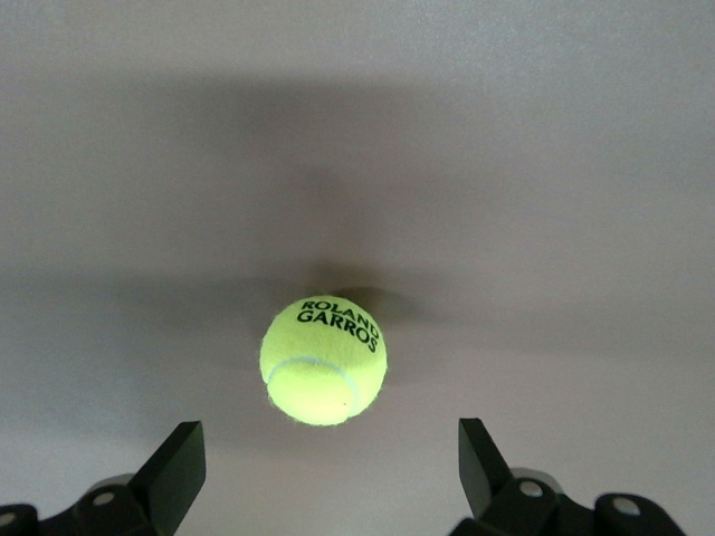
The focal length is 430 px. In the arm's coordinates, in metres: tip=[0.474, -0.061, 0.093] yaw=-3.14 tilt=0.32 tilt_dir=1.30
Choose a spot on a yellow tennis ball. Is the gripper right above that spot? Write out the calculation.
Yellow tennis ball: at (324, 352)
Where the gripper would land: (344, 359)
Error right in the image: about -0.009 m
Error up in the image: about 0.003 m
Image right, in the arm's axes = (cos(yaw), sin(yaw)) = (cos(-3.14), sin(-3.14)) = (-1.000, -0.002)
Image up, in the arm's axes = (-sin(yaw), cos(yaw)) = (0.002, -1.000)
Move = error right * image right + error up * image up = -0.009 * (-1.000, -0.002) + 0.003 * (0.002, -1.000) = (0.009, -0.003) m
Goal = tip + move = (0.474, -0.061) + (0.009, -0.003) = (0.483, -0.064) m
Distance to move = sqrt(0.009^2 + (-0.003)^2) = 0.009 m
Lined up (within 0.02 m)? 0.009 < 0.02, so yes
